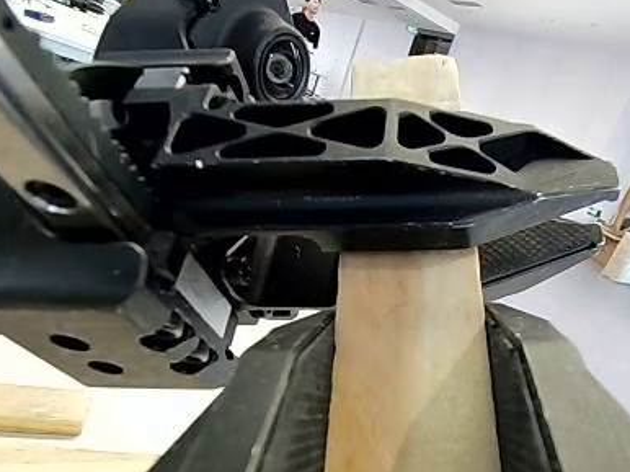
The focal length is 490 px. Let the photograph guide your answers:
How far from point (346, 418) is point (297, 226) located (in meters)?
0.037

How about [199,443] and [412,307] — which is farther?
[412,307]

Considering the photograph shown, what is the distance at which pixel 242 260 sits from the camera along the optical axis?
0.442 ft

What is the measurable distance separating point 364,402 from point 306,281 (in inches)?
2.26

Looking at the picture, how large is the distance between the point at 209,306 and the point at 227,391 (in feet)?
0.155

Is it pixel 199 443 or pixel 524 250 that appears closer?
pixel 199 443

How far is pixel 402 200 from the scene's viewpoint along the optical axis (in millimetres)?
93

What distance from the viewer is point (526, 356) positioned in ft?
0.224

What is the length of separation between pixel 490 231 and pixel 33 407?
0.266 metres

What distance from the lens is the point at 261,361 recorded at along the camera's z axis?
7.7cm

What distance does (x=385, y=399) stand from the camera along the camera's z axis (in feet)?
0.269

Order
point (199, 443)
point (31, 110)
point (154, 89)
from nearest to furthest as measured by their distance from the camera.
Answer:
point (199, 443), point (31, 110), point (154, 89)

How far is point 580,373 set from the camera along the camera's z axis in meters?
0.065

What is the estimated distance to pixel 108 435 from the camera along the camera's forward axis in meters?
0.279

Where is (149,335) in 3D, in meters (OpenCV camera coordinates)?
(-0.035, 0.021, 0.111)

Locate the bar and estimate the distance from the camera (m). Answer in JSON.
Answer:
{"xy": [408, 431], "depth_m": 0.078}

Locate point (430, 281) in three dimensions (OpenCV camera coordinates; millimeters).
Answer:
(22, 8, 91)

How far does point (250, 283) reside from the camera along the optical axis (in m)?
0.136
